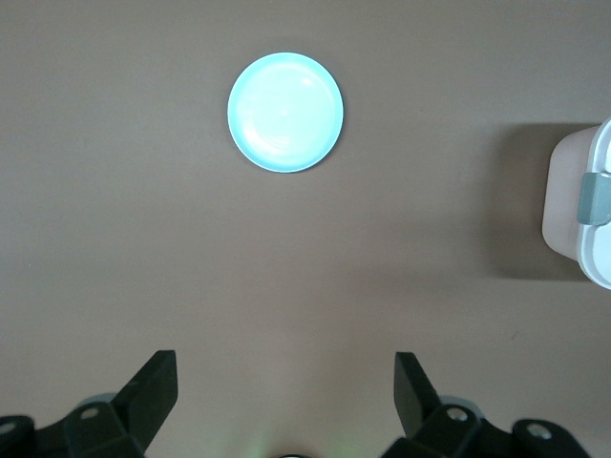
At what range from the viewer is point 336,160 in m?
0.613

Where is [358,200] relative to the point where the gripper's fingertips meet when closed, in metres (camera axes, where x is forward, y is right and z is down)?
(0.457, 0.094, -0.116)

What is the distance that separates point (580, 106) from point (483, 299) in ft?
1.129

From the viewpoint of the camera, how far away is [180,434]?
0.713 meters

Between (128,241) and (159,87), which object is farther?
(128,241)

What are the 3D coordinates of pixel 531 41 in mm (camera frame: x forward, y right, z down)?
(568, 345, -297)

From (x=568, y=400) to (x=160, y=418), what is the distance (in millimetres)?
777

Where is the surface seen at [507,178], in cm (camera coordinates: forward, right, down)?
(60.3, 32.6, -8.9)

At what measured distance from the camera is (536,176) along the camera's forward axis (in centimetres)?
60.0

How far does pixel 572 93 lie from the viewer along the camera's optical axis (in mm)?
577

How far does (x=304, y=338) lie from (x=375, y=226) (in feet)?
0.780

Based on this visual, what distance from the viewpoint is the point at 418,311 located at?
2.124ft

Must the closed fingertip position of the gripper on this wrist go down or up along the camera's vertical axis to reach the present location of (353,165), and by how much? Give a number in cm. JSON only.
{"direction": "up", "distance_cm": 17.4}

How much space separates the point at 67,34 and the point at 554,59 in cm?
78.0

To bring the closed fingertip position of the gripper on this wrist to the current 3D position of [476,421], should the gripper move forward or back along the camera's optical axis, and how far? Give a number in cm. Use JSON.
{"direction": "back", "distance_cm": 6.2}

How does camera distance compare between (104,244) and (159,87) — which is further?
(104,244)

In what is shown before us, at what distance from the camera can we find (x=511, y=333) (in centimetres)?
64.5

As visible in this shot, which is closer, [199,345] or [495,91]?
[495,91]

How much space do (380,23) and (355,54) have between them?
6.0 cm

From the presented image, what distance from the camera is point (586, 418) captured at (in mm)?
664

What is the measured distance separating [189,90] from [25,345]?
0.574 m

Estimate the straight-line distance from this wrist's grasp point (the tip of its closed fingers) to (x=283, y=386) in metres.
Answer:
0.568

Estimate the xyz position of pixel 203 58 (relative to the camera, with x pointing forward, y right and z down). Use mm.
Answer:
(598, -170, -284)

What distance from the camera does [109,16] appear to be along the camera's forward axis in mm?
595

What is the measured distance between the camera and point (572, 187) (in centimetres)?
51.2
